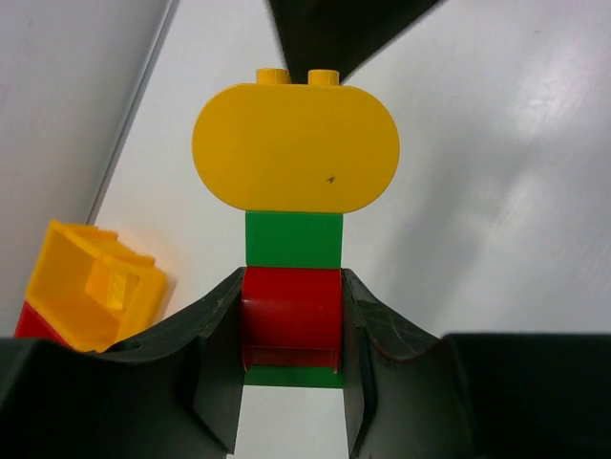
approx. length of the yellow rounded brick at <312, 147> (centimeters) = 6.0
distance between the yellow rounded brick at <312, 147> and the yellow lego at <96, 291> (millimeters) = 558
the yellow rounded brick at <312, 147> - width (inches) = 1.4
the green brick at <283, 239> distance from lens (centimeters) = 12.1
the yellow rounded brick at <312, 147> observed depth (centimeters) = 10.9
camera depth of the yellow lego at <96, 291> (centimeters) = 55.4
